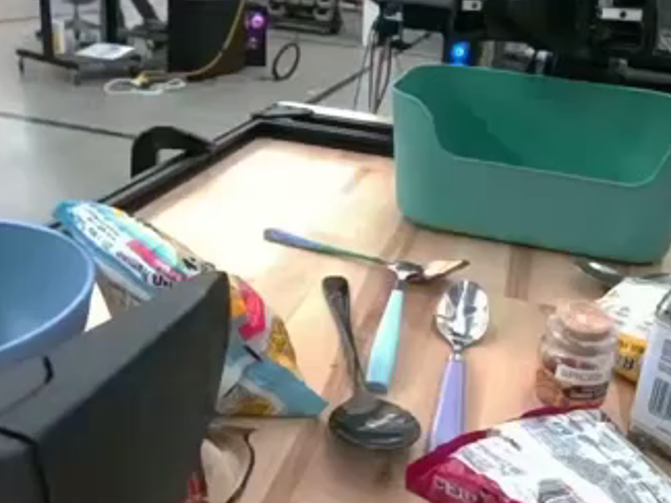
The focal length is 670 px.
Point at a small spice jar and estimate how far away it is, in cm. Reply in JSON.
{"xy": [578, 346], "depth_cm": 36.0}
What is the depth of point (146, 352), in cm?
7.8
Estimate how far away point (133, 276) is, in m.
0.327
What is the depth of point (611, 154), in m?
0.674
